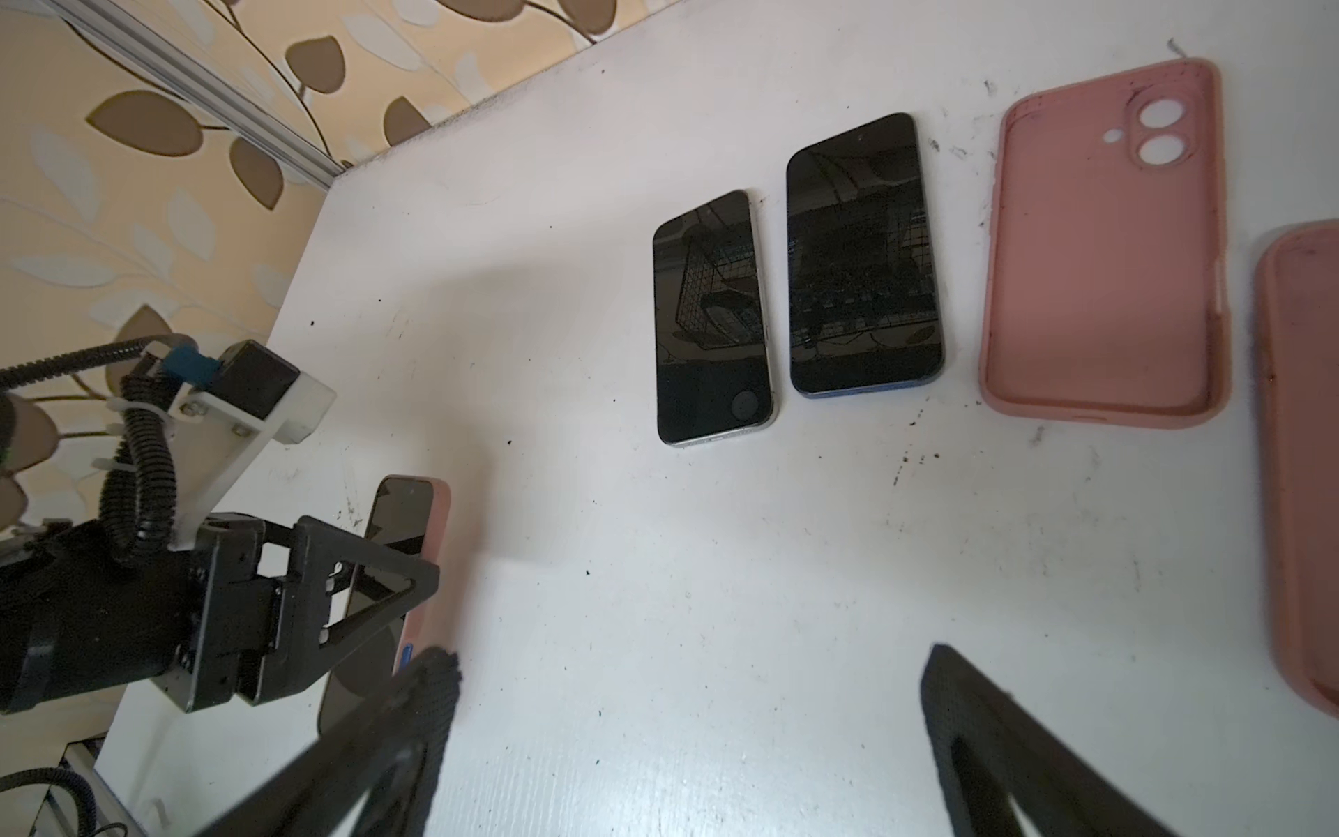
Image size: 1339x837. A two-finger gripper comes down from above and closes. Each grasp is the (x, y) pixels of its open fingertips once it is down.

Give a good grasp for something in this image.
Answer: [[649, 345], [777, 283]]

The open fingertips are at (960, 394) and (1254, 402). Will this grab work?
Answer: No

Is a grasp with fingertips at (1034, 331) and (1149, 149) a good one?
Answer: No

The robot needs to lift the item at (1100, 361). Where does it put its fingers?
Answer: [[971, 248], [1244, 229]]

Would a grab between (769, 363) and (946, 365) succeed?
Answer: No

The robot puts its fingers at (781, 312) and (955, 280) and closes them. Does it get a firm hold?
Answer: Yes

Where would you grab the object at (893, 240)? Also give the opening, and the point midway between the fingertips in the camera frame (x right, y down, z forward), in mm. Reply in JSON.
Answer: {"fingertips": [[778, 281], [947, 213]], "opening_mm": 88, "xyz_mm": [92, -79, 252]}

